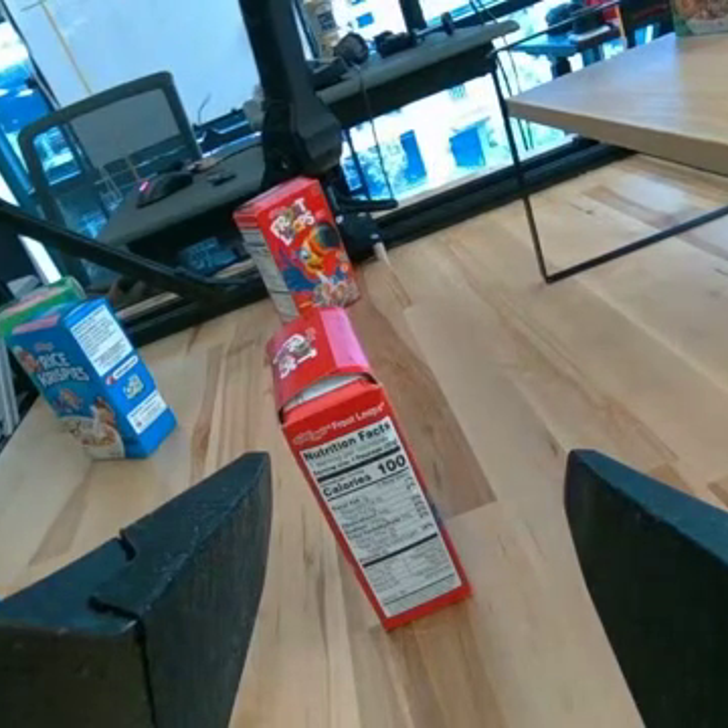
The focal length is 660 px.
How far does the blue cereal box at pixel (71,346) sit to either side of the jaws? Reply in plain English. It's 22.1 cm left.
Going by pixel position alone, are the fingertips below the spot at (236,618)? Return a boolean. False.
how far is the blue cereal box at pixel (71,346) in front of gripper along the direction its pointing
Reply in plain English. 34.6 cm along the approach axis.
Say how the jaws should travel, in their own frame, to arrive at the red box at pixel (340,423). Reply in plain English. Go 2.0 cm left, 4.7 cm down and 11.7 cm forward.
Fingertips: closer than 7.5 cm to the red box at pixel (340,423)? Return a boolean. False
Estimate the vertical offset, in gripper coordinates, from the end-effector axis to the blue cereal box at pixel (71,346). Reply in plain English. You'd move 9.6 cm down.
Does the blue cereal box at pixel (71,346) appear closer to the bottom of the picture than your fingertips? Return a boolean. False.
